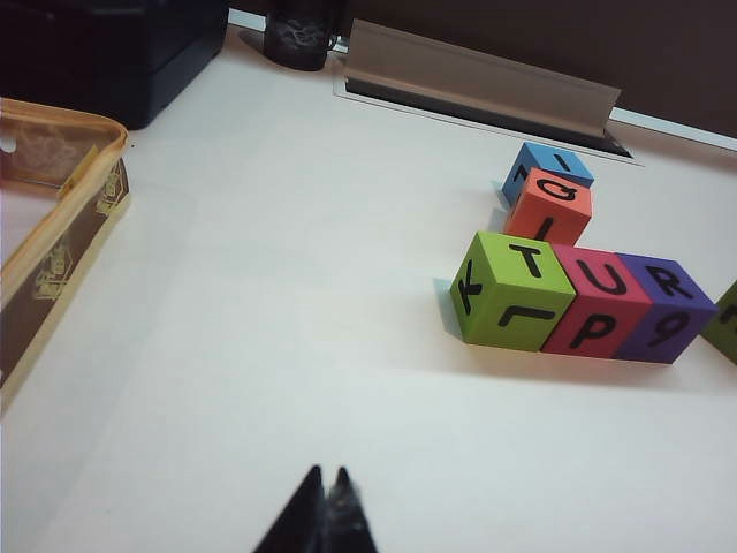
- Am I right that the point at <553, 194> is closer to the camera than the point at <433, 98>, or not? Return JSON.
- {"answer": true}
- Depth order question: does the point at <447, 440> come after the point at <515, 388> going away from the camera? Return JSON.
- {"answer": false}
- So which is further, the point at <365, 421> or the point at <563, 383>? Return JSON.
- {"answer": "point at <563, 383>"}
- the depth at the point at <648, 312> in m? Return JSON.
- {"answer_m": 0.317}
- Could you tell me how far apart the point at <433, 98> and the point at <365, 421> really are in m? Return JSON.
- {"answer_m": 0.503}
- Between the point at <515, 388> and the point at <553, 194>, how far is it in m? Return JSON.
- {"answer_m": 0.171}
